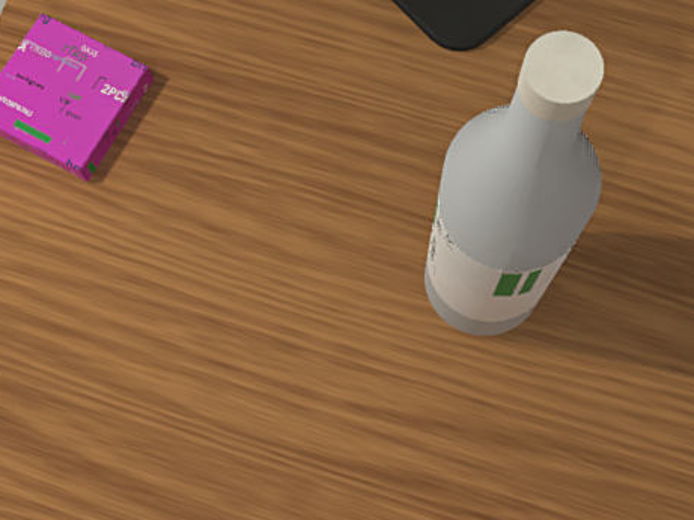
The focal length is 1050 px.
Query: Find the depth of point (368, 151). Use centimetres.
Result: Point (368, 151) sits about 71.5 centimeters away.
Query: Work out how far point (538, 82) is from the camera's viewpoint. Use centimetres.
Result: Roughly 39.8 centimeters.
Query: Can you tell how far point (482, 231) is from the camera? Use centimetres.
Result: Its depth is about 49.7 centimeters.
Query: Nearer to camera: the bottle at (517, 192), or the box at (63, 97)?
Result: The bottle is closer.
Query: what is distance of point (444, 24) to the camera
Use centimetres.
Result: It's about 72.9 centimeters away.
